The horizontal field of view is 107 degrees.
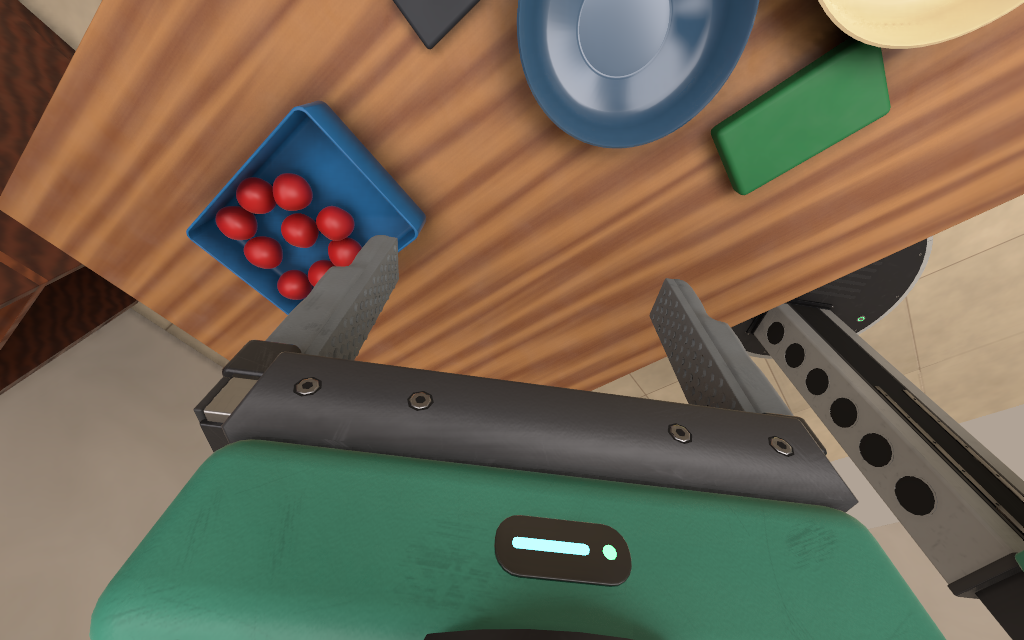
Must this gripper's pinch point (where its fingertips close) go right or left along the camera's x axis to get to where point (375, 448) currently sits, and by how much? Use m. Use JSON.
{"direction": "left", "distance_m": 0.030}

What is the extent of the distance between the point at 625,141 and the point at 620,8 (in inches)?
4.29

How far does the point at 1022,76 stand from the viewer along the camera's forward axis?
1.191 ft

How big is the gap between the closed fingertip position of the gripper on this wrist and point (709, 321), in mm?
70

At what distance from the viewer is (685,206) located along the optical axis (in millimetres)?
446

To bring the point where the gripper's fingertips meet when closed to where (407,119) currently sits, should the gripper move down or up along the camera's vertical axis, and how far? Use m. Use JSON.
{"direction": "up", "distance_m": 0.192}

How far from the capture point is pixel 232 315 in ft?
1.843

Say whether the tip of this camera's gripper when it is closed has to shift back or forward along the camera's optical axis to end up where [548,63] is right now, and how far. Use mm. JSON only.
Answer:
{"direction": "forward", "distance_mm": 191}

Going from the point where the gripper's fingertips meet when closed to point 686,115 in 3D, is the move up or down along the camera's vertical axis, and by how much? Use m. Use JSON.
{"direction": "up", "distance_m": 0.168}

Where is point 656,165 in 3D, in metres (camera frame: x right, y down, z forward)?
(0.158, -0.169, 0.421)

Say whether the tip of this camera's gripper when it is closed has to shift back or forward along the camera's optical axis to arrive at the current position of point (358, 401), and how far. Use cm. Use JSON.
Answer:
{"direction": "back", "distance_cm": 9.4}

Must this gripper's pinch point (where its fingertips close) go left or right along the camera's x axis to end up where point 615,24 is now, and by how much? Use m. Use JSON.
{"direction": "right", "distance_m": 0.085}

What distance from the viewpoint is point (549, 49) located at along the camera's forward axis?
35.0 cm

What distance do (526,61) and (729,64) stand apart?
0.172m

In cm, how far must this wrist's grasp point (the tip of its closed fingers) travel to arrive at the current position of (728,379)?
8.4

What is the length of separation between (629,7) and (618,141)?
10.9 cm

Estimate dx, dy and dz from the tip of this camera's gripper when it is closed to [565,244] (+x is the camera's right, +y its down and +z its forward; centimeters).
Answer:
(5.9, -7.6, 31.5)

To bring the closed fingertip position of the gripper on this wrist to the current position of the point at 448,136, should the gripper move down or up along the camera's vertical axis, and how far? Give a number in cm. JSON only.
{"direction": "up", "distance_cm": 17.8}

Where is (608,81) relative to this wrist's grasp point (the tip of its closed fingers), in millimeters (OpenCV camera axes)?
(85, -211, 205)

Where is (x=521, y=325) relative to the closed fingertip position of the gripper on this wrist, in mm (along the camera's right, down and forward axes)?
(6, 26, 391)
